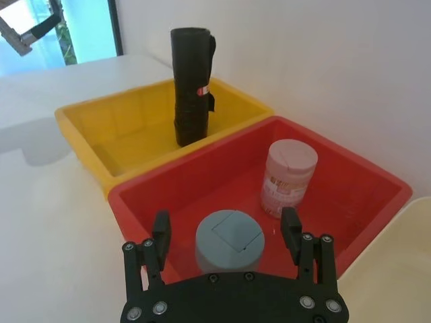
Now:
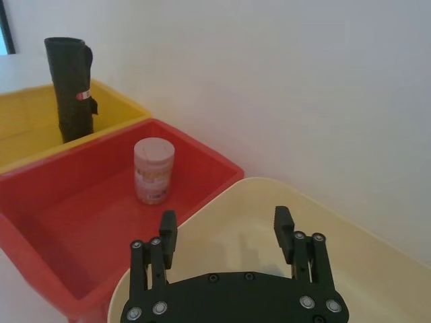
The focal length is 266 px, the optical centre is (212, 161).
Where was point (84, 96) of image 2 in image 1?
[204, 91]
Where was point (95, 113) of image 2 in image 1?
[212, 110]
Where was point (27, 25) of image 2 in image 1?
[137, 27]
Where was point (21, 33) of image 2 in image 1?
[130, 35]
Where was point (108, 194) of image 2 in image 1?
[228, 202]
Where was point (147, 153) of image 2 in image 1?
[287, 159]
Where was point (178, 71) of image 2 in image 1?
[305, 59]
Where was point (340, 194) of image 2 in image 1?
out of view
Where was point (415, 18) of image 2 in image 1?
out of view
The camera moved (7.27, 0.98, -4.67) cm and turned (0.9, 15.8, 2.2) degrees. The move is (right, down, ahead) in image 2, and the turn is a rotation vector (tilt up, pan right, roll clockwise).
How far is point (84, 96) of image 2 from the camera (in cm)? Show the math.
Same point in image 1: (204, 91)
Lens distortion: small
Without the rotation = (204, 91) rotated by (-0.9, -15.8, -2.2) degrees = (125, 94)
Parallax in x = 125 − 84 = 41 px
Pixels from centre = 125 − 212 = -87 px
Depth = (focal length × move right − pixels from centre × move ahead) / parallax = (266 × 7.27 − (-87) × (-4.67)) / 41 = (1933.82 − 406.29) / 41 = 1527.53 / 41 = 37.3 cm
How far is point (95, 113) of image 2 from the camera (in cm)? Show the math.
Same point in image 1: (212, 110)
Lens distortion: small
Without the rotation = (212, 110) rotated by (-0.9, -15.8, -2.2) degrees = (135, 114)
Parallax in x = 135 − 95 = 40 px
Pixels from centre = 135 − 212 = -77 px
Depth = (focal length × move right − pixels from centre × move ahead) / parallax = (266 × 7.27 − (-77) × (-4.67)) / 40 = (1933.82 − 359.59) / 40 = 1574.23 / 40 = 39.4 cm
